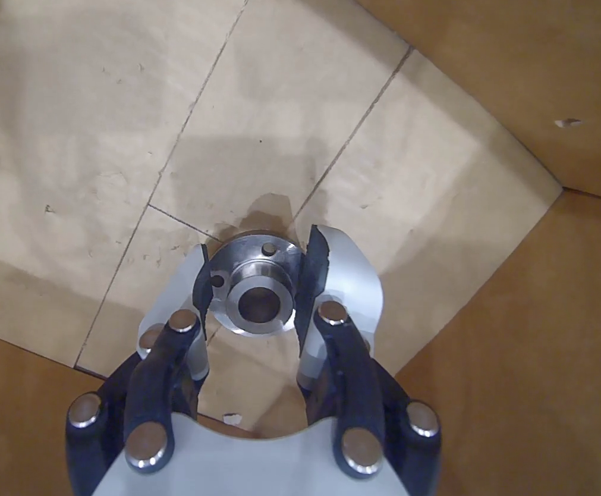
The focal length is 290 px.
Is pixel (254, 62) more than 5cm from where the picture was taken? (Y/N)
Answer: Y
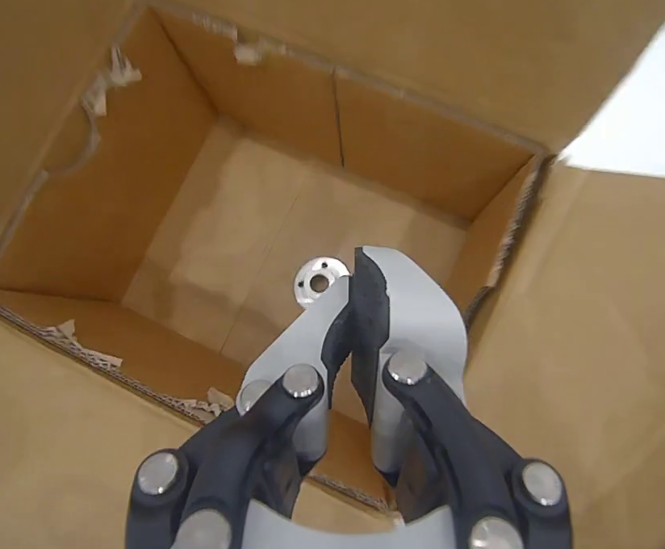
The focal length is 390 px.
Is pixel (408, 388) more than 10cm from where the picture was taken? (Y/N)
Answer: N
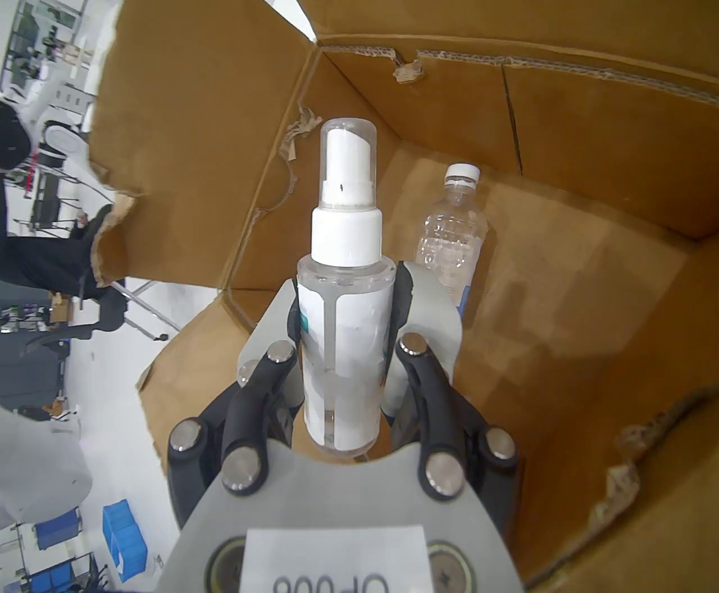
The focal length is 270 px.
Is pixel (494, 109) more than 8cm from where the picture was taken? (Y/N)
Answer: Y
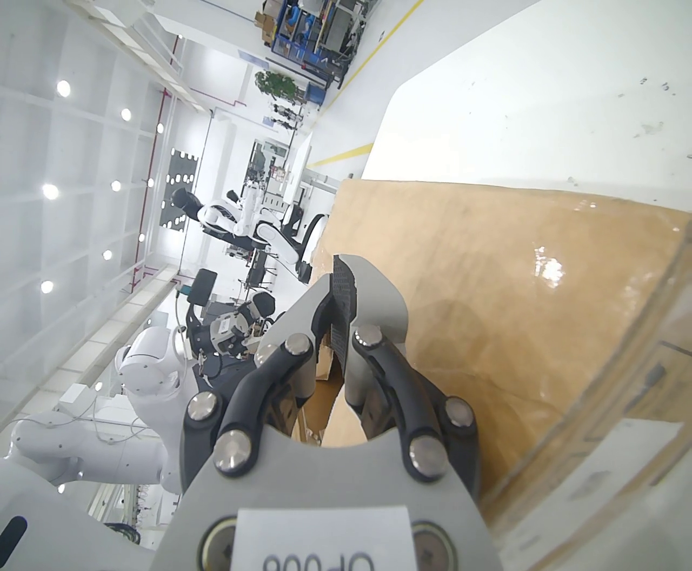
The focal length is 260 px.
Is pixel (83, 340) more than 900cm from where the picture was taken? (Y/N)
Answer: N
